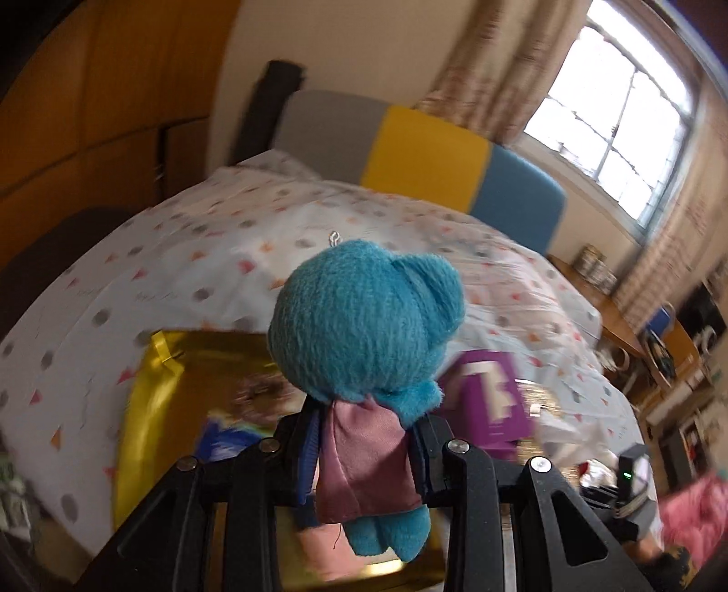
(1) Estimate the distance from the camera to the surface at (158, 191).
Solution: 34.8 inches
(2) Which lies at a shorter distance from the camera: the surface at (494, 321) or the surface at (173, 252)?
Solution: the surface at (173, 252)
(3) Say the depth of the surface at (257, 178).
Solution: 29.5 inches
(4) how far is the surface at (451, 126) from the surface at (158, 191) in real life
Solution: 47.5 inches
(5) Distance of the surface at (262, 93) from the lens?
Solution: 31.3 inches
(6) Between the surface at (494, 321) and the surface at (173, 252), what's the distance?
Solution: 26.3 inches
